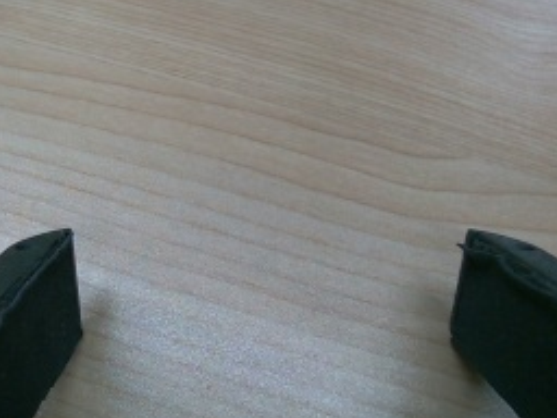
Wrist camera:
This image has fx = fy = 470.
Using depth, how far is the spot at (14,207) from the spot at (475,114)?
Roughly 12.6 cm in a straight line.
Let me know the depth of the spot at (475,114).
The depth is 13.9 cm.
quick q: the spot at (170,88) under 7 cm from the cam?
No.
